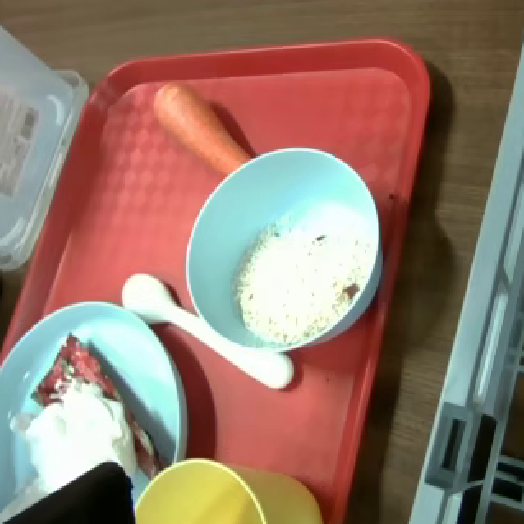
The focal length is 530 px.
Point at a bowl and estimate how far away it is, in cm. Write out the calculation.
Location: (296, 188)
Endpoints: (188, 257), (378, 242)
Size in pixels = √((378 − 188)² + (257 − 242)²) = 191 px
Physical size ≈ 11.4 cm
Distance from the camera = focal length × physical size / size in pixels = 530 × 11.4 / 191 = 31.6 cm
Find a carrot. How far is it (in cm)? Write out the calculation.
Location: (188, 117)
Endpoints: (182, 146), (214, 113)
Size in pixels = √((214 − 182)² + (146 − 113)²) = 46 px
Physical size ≈ 3.2 cm
Distance from the camera = focal length × physical size / size in pixels = 530 × 3.2 / 46 = 36.9 cm
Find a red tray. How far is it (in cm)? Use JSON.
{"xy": [332, 97], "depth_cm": 36.6}
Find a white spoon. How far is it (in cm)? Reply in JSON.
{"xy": [263, 363], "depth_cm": 32.0}
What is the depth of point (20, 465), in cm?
38.8
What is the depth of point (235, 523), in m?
0.295
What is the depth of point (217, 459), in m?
0.329
